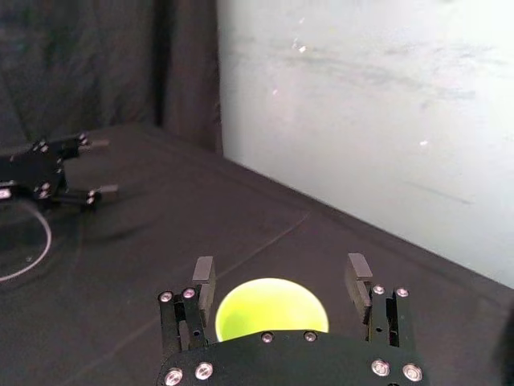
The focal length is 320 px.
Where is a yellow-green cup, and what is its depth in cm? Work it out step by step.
Pixel: (271, 310)
Opposite edges: (216, 312), (321, 302)
Span in pixels = √((321 - 216)² + (312 - 302)²) = 105 px
Real span ≈ 6.4 cm
Depth = focal length · real span / span in pixels = 320 · 6.4 / 105 = 19.5 cm
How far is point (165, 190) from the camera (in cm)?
51.9
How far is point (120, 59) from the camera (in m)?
0.727
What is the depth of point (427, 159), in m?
0.606
